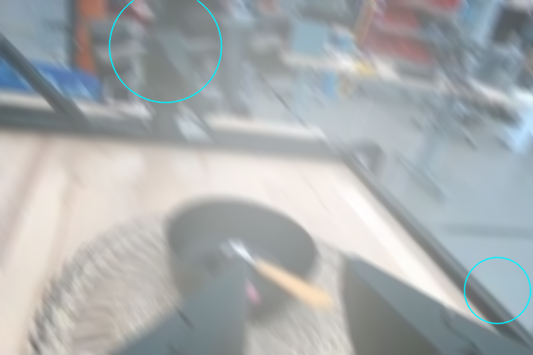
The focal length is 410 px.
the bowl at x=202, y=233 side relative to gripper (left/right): Left.
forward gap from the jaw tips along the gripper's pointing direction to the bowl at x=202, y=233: 13.4 inches.
